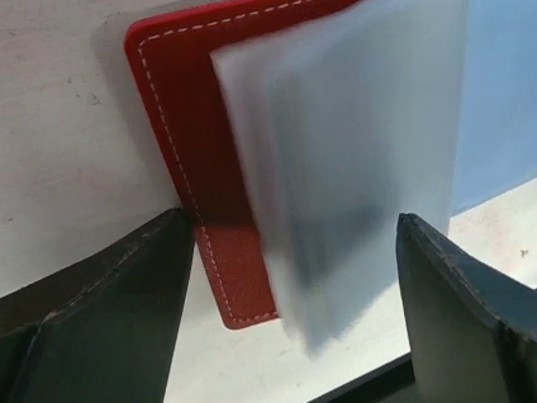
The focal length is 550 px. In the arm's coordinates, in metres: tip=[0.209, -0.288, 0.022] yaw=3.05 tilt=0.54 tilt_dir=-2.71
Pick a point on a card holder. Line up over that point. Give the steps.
Card holder: at (172, 39)
Where the gripper would land: (286, 216)
Error right in the picture ~ -0.022 m
Error up in the picture ~ 0.052 m
Picture right, in the arm's axes = (cos(yaw), sin(yaw)) = (cos(3.05), sin(3.05)) = (-0.996, 0.091)
Picture up, in the arm's axes = (-sin(yaw), cos(yaw)) = (-0.091, -0.996)
Move = error right * picture right + error up * picture up = -0.022 * (-0.996, 0.091) + 0.052 * (-0.091, -0.996) = (0.017, -0.054) m
Target = tip + move = (0.209, -0.288) + (0.017, -0.054) = (0.226, -0.342) m
Length of the move = sqrt(0.017**2 + (-0.054)**2) = 0.057 m
Lined up before the move (within 0.02 m)? 0.057 >= 0.02, so no
